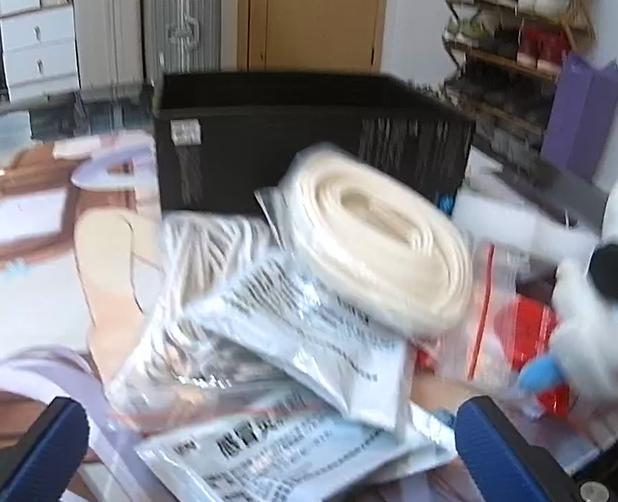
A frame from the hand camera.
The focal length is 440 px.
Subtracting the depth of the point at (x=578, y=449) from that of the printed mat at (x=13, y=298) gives 1.6 in.
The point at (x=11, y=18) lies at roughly 53.9 in from the camera.
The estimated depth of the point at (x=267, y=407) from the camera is 5.5 in.
